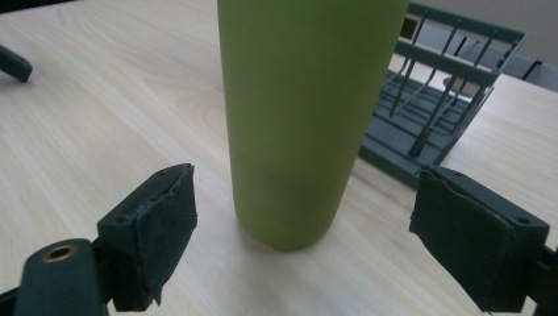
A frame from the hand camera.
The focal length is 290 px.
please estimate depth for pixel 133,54 349 mm.
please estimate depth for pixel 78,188 210 mm.
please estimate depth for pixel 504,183 248 mm.
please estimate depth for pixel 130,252 63 mm.
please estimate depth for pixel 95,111 272 mm.
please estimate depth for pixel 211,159 238 mm.
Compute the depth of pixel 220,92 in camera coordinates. 304 mm.
